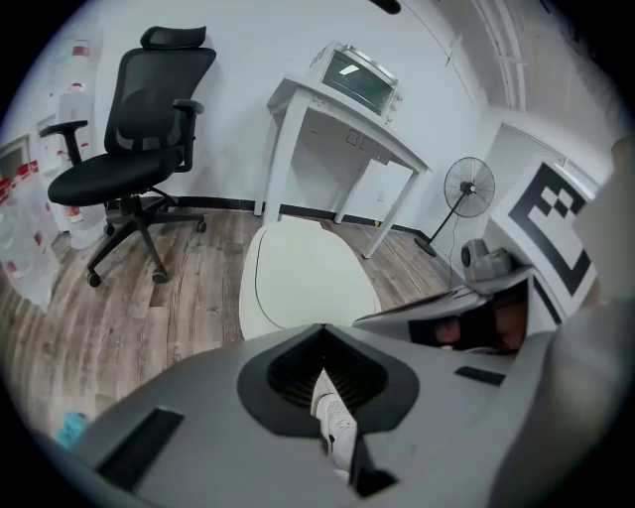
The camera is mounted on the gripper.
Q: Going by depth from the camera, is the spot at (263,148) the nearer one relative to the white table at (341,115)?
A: nope
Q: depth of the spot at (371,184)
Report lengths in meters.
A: 1.341 meters
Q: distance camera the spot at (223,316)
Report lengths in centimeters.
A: 47.5 centimeters
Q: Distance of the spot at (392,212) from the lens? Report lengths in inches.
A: 35.4 inches
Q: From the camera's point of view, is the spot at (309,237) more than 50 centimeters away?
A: nope
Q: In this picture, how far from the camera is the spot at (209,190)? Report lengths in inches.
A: 33.4 inches
